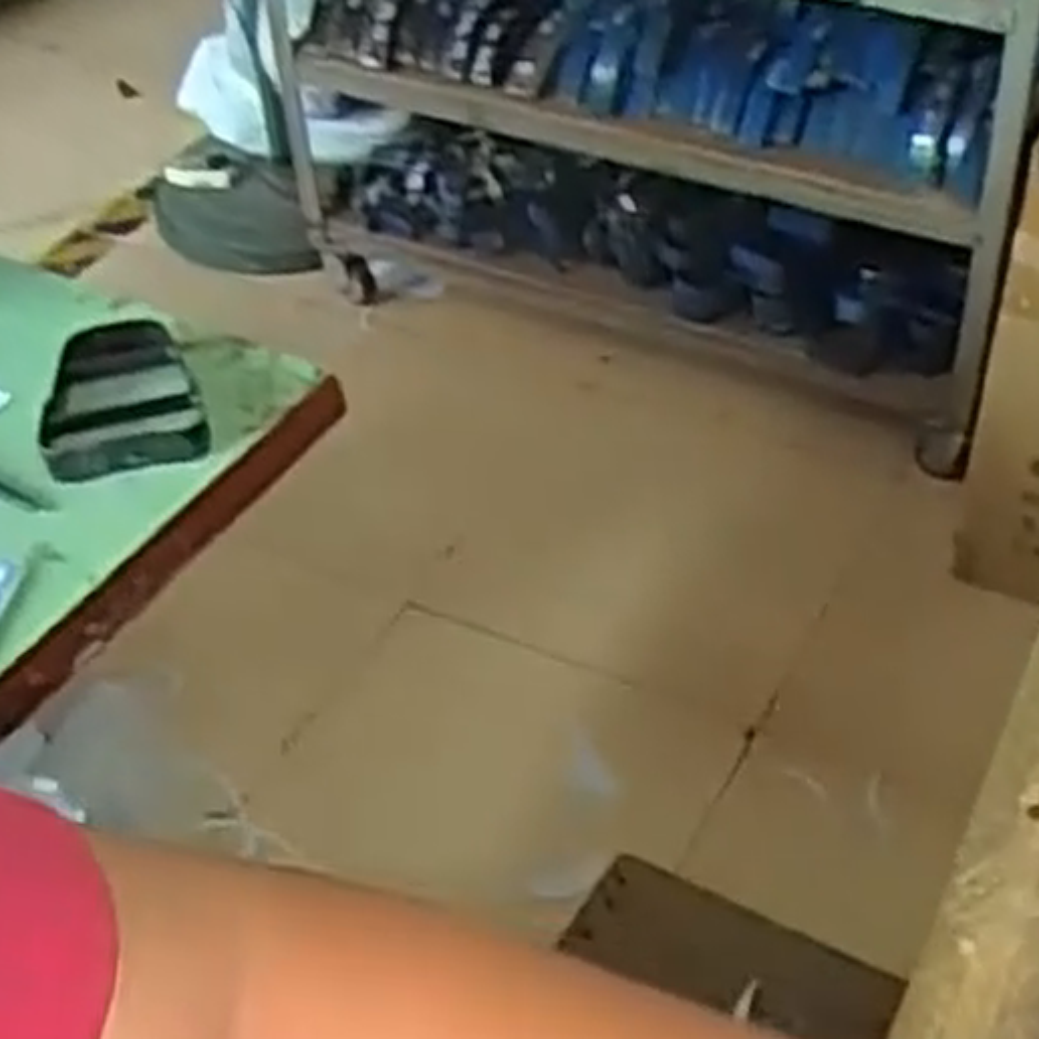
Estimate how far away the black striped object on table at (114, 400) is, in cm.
114.5
